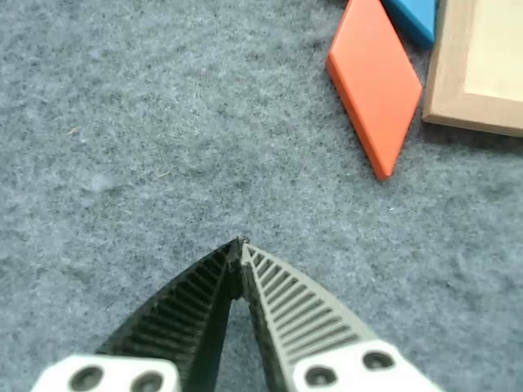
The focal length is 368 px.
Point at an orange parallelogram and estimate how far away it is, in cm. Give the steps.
Pixel: (373, 81)
Opposite edges: (342, 101), (413, 69)
Size in the image = √((413 - 342)² + (101 - 69)²) = 78 px
Physical size ≈ 2.6 cm
Distance = focal length · physical size / size in the image = 368 · 2.6 / 78 = 12.3 cm
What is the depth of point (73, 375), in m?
0.07
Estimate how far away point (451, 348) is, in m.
0.12
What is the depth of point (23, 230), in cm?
14.2
